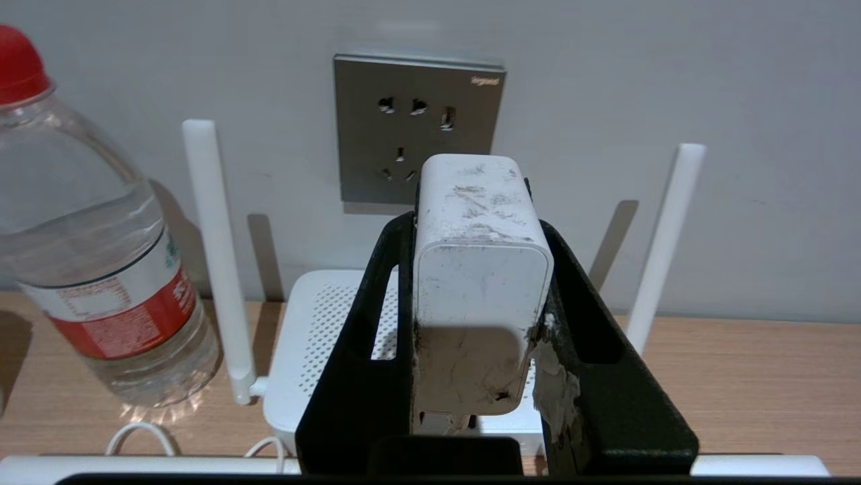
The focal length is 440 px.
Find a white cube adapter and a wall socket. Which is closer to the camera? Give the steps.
White cube adapter: pixel (479, 269), depth ≈ 9.9 cm
Wall socket: pixel (417, 128), depth ≈ 23.9 cm
Comparison: 9.9 < 23.9
Closer to the camera: white cube adapter
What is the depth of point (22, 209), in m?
0.169
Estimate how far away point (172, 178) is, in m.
0.268
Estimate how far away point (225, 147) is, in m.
0.256
